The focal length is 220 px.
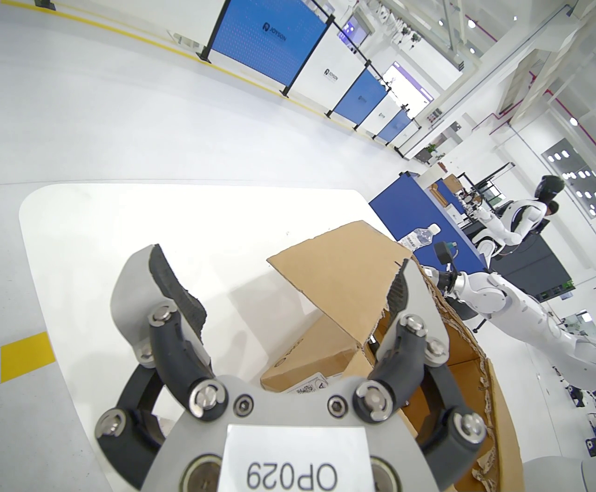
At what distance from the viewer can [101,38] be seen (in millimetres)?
1468

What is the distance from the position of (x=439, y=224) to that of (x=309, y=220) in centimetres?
82.6

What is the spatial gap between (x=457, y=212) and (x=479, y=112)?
566.7 cm

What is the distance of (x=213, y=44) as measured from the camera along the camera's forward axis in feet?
7.412

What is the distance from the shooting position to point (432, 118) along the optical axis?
547.5 centimetres

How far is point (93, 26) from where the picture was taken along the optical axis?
1489mm

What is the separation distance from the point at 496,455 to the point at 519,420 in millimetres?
3339

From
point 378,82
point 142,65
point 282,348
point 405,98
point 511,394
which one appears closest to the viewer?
point 282,348

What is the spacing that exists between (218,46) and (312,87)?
1.668 m

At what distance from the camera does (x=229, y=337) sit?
29.1 centimetres

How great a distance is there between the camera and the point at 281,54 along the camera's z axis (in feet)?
9.013

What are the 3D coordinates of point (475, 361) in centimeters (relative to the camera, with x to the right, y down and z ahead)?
(32.5, 19.3, 36.9)

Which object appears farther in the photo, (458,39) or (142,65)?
(458,39)

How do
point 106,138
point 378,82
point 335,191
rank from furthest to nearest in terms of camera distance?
point 378,82 > point 106,138 > point 335,191

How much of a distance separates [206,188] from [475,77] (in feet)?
22.932

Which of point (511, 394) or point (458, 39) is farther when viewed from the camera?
point (458, 39)

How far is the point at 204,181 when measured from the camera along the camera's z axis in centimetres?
135.2

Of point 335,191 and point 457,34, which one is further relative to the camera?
point 457,34

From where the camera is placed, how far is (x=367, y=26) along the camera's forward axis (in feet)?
14.908

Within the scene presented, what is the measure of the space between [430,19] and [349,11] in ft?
5.990

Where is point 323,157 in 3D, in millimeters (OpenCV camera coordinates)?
(450, -1224, 2917)

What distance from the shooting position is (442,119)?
5219 millimetres

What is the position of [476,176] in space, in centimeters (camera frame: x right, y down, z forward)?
(505.2, -200.3, 577.7)
